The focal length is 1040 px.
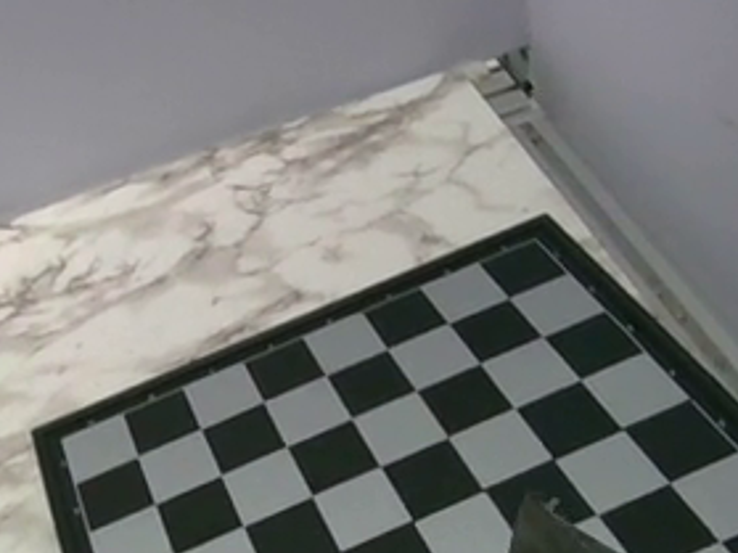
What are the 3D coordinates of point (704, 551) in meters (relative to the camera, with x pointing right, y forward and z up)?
(0.139, 0.436, -0.114)

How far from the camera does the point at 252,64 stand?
0.75 meters

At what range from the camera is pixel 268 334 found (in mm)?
580

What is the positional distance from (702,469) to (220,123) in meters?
0.44

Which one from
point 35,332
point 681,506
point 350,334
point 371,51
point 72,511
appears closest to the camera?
point 681,506

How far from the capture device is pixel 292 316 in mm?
620

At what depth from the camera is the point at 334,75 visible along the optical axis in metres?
0.78

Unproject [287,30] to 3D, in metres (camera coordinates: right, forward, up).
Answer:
(-0.059, 0.747, 0.170)

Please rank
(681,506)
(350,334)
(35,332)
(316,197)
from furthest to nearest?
(316,197)
(35,332)
(350,334)
(681,506)

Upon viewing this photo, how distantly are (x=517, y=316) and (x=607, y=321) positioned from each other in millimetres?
45

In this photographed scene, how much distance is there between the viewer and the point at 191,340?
61.9cm

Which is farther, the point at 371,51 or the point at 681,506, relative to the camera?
the point at 371,51

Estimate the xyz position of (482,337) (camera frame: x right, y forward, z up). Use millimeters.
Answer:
(58, 551, -32)

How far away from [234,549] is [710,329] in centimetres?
28.5

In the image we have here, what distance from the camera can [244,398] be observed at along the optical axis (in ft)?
1.79

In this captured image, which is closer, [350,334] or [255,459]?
[255,459]

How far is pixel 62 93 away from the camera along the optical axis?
720 millimetres

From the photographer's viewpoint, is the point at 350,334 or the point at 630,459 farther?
the point at 350,334

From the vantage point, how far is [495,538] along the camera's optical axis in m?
0.46

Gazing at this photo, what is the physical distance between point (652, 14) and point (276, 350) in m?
0.28

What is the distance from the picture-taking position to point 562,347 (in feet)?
1.76

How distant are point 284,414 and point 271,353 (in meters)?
0.05

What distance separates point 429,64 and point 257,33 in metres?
0.14
